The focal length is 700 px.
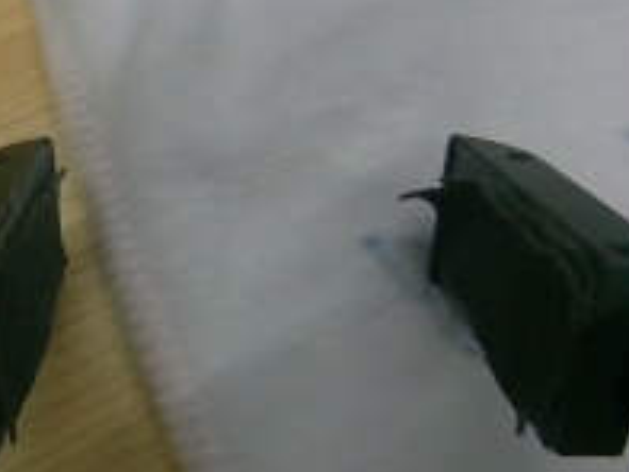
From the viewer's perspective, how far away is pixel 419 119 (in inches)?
4.99

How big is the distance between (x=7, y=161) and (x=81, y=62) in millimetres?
41

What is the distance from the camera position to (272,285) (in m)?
0.111

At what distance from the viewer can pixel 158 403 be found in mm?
102

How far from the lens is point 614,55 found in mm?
139

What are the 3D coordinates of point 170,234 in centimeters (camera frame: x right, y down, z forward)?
(-2.3, 0.0, 11.1)

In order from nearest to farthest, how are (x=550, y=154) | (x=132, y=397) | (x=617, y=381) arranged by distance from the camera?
1. (x=617, y=381)
2. (x=132, y=397)
3. (x=550, y=154)

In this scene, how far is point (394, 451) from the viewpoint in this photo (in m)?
0.106

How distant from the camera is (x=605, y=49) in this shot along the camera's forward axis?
0.139m

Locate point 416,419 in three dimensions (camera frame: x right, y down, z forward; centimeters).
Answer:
(1.5, 2.7, 10.9)

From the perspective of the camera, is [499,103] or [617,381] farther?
[499,103]

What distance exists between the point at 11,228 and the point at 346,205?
6.0 centimetres

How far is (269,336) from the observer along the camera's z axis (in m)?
0.108

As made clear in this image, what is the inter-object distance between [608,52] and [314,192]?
0.065m

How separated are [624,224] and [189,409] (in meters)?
0.062

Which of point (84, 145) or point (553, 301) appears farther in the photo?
point (84, 145)

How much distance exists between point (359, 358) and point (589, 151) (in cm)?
5.7

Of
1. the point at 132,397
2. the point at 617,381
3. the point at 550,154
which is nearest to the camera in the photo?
the point at 617,381

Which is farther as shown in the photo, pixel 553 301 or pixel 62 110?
pixel 62 110

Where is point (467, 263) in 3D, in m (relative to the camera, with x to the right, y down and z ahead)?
(0.019, 0.003, 0.095)

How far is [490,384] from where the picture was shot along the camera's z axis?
113mm

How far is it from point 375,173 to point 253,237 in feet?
0.080

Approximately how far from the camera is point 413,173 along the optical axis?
12.3cm
